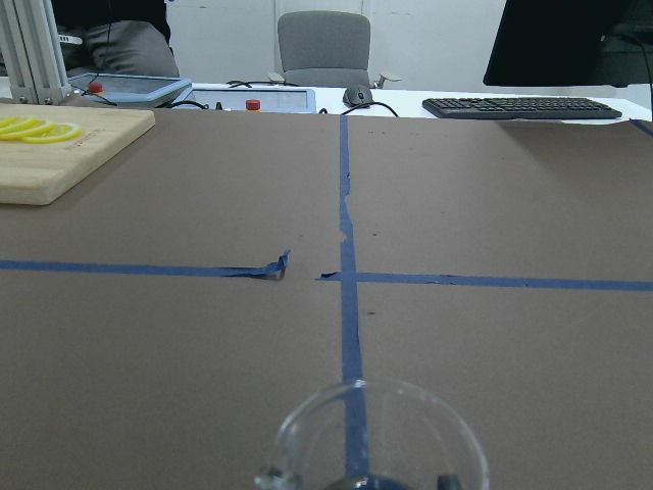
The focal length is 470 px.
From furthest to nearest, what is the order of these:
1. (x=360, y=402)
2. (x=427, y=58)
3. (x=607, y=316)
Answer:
(x=427, y=58), (x=607, y=316), (x=360, y=402)

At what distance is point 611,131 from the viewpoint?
2.071ft

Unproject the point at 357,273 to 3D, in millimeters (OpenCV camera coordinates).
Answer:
(20, 20, 311)

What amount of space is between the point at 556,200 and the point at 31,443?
42.2cm

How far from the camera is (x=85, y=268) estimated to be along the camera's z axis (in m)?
0.30

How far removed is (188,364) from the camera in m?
0.23

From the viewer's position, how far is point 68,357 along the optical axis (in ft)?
0.77

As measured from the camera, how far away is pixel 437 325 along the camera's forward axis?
26.8 cm

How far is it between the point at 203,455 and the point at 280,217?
0.705 feet

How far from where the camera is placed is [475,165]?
1.641 feet

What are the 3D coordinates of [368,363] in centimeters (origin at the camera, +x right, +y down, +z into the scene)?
(2.1, 6.1, 23.9)

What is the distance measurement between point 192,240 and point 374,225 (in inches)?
5.47

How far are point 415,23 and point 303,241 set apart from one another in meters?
2.34

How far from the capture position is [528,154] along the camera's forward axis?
53.7 centimetres

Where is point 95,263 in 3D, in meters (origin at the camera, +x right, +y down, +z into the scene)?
(-0.152, 0.013, 0.309)

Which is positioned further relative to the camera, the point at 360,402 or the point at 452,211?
the point at 452,211

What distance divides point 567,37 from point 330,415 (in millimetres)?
698

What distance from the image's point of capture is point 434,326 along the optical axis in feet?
0.88

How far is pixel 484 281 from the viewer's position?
1.011ft

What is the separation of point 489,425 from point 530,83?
63.9 cm

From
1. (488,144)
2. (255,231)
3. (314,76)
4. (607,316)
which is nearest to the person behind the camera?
(607,316)

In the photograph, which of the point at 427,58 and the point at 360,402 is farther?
the point at 427,58

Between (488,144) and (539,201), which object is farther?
(488,144)
